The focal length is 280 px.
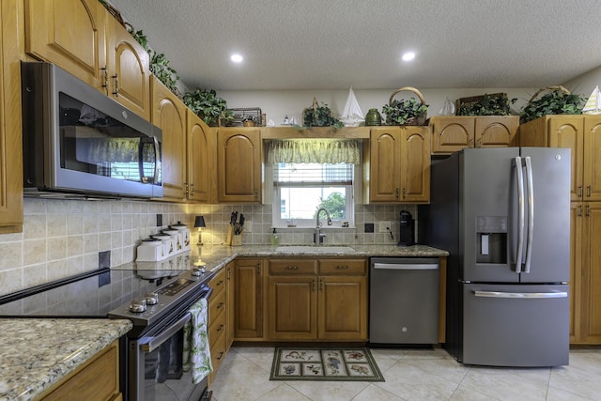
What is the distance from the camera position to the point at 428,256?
251cm

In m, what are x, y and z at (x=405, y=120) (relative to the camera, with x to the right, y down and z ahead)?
(1.07, -0.82, 2.84)

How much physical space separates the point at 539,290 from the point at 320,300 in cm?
179

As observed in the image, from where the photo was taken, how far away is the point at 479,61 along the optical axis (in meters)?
2.56

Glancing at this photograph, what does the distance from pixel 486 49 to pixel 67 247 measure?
11.0ft

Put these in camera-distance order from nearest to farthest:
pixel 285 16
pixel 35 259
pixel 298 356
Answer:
pixel 35 259 → pixel 285 16 → pixel 298 356

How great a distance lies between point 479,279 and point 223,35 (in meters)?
2.83

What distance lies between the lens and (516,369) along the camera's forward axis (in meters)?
2.28

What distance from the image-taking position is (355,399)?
1905 mm

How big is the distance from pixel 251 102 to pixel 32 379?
117 inches

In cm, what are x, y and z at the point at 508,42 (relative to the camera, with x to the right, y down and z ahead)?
(170, -129, 227)

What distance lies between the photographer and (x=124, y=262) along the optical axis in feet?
6.57

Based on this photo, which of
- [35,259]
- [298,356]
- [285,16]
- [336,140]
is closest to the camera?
[35,259]

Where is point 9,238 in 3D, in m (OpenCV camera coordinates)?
(-1.28, 0.17, 1.22)

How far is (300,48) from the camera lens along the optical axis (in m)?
2.33

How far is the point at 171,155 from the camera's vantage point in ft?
6.44

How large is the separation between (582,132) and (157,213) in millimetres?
3840

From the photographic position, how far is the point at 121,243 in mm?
1981

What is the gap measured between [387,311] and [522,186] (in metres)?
1.51

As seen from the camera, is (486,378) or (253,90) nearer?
(486,378)

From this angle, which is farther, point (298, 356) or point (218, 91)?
point (218, 91)

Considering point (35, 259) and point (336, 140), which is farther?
point (336, 140)

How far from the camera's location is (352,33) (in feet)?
6.99
